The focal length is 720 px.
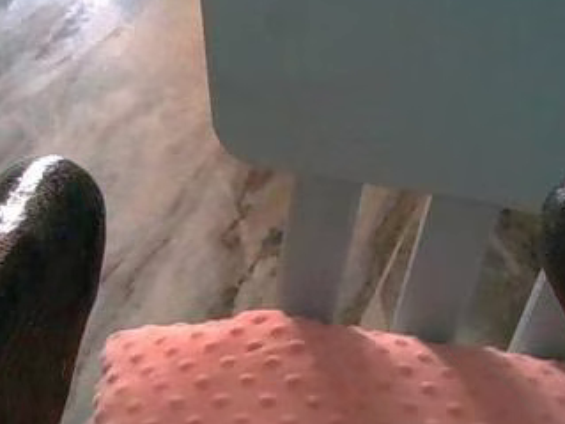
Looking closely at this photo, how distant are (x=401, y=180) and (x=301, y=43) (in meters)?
0.114

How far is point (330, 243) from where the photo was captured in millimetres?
507

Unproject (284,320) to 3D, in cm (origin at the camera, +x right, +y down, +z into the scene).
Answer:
(0.2, 7.6, 51.7)

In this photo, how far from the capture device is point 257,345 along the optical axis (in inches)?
19.67

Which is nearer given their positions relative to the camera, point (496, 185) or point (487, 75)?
point (487, 75)

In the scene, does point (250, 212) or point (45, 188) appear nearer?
point (45, 188)

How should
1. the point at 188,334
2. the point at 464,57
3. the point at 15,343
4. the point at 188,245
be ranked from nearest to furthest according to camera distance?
the point at 15,343 < the point at 464,57 < the point at 188,334 < the point at 188,245

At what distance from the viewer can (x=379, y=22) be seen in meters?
0.392

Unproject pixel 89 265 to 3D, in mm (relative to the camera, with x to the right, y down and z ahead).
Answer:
(-26, 7, 97)

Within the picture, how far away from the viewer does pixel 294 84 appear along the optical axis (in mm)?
421

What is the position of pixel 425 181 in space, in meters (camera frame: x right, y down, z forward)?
(0.092, -0.020, 0.458)

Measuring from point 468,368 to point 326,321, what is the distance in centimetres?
10.4

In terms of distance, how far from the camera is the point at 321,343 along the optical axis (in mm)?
501

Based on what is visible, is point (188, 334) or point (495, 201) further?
point (188, 334)

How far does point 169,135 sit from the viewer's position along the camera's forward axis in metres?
1.132

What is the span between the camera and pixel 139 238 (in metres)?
1.003

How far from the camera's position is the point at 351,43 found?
401 millimetres

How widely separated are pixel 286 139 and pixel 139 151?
2.284 feet

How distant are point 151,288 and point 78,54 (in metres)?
0.505

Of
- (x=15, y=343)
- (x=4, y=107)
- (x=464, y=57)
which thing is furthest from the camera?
(x=4, y=107)

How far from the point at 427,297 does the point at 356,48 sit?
0.205m

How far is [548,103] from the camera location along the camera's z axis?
1.360ft

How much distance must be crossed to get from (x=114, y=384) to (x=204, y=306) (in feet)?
1.449
